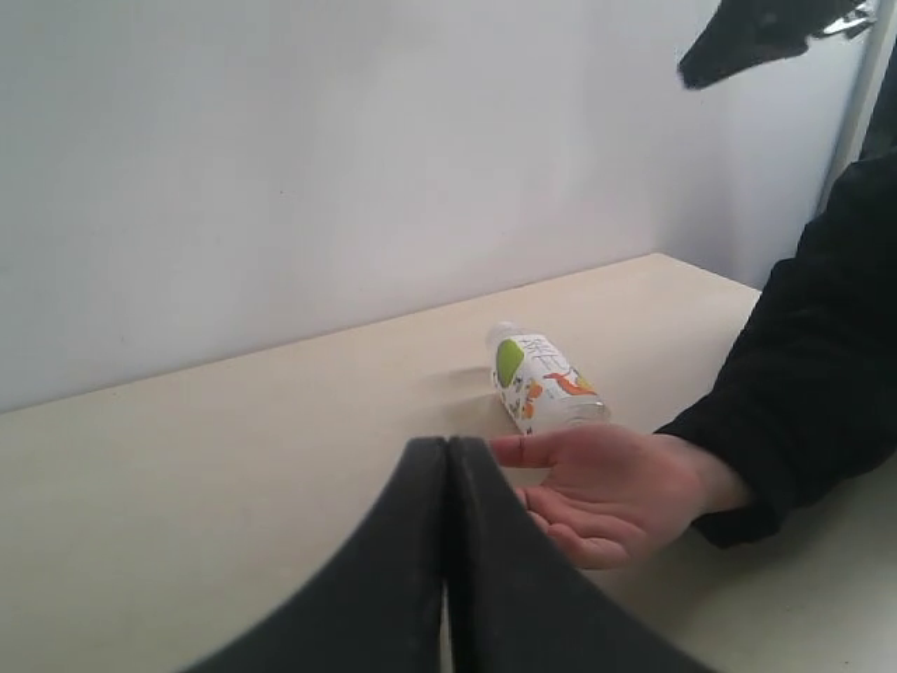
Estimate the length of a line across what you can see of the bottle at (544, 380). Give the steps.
Actual span ≈ 7.0 cm
Opposite edges: (507, 412), (568, 360)
Span in the image = √((568 - 507)² + (412 - 360)²) = 80 px
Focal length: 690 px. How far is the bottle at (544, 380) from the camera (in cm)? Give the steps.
Distance = focal length × actual span / span in the image = 690 × 7.0 / 80 = 60.4 cm
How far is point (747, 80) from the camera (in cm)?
104.7
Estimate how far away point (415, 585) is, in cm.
7.4
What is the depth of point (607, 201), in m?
0.960
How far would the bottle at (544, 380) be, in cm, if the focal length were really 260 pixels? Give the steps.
Distance = focal length × actual span / span in the image = 260 × 7.0 / 80 = 22.8 cm
